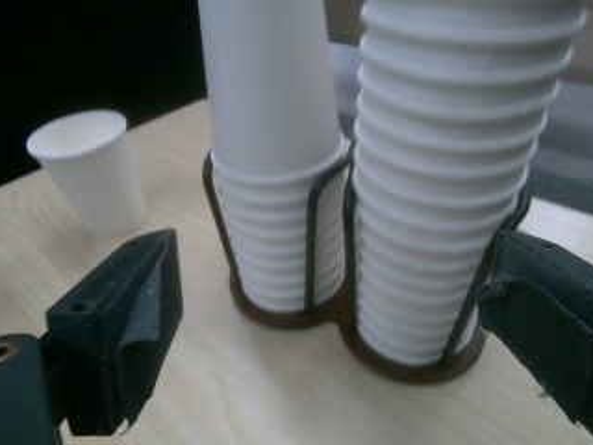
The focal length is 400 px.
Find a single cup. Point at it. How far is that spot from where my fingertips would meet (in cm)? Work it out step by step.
Where the fingertips would meet: at (327, 246), depth ≈ 11.2 cm
Single cup: at (89, 167), depth ≈ 35.8 cm
Forward = object depth - fingertip depth = 35.8 - 11.2 = 24.6 cm
Right of the fingertips ≈ -19.2 cm
Down from the fingertips ≈ -5.5 cm
Straight-line distance = √(forward² + right² + down²) = √(24.6² + (-19.2)² + (-5.5)²) = 31.7 cm
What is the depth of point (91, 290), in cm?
6.9
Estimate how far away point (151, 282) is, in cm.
7.9
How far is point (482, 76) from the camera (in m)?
0.151
